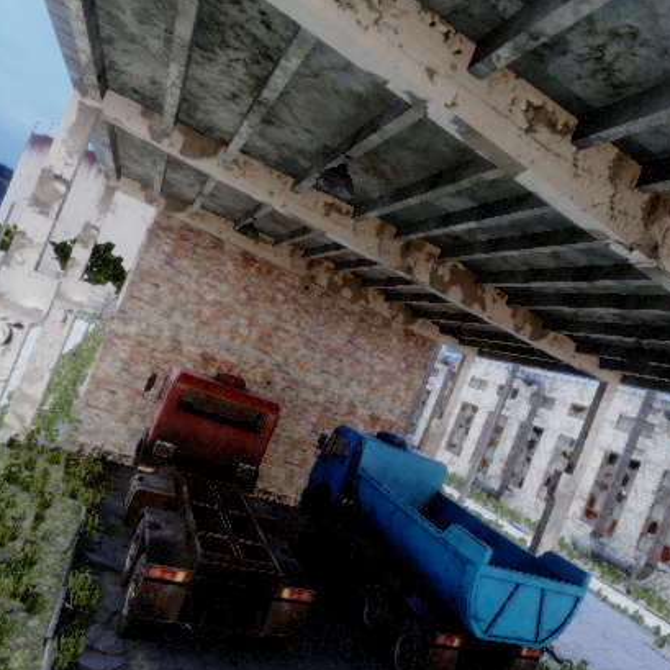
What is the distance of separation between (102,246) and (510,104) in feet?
252

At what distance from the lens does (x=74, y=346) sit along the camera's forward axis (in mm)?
37969

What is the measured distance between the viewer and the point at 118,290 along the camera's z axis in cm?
8030

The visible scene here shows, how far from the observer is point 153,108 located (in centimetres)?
955

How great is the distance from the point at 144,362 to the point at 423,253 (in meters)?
9.98

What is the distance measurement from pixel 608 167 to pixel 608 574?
29325mm

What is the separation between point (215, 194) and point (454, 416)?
133ft

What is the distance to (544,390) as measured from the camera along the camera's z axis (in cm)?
3915

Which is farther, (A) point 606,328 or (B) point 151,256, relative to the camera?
(B) point 151,256

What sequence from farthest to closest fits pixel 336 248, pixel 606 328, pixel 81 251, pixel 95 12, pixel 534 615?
pixel 81 251, pixel 336 248, pixel 606 328, pixel 534 615, pixel 95 12

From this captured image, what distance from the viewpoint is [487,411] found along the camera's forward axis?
1801 inches

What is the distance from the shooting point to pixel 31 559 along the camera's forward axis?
953 cm

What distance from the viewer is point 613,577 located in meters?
24.9

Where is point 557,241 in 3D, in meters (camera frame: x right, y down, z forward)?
(3.48, -1.42, 7.91)

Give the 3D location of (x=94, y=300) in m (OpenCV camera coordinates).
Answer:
(-30.42, -3.86, 73.52)

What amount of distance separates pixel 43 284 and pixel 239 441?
6570mm

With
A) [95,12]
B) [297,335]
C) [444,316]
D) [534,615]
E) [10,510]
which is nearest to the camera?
[95,12]

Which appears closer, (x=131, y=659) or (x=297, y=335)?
(x=131, y=659)

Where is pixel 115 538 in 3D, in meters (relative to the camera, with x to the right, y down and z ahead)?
(-4.70, 4.50, 11.77)

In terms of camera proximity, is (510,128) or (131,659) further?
(131,659)

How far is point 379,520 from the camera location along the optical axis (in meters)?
12.4

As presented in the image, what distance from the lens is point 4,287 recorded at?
901cm

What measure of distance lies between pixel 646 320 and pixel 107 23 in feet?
31.5
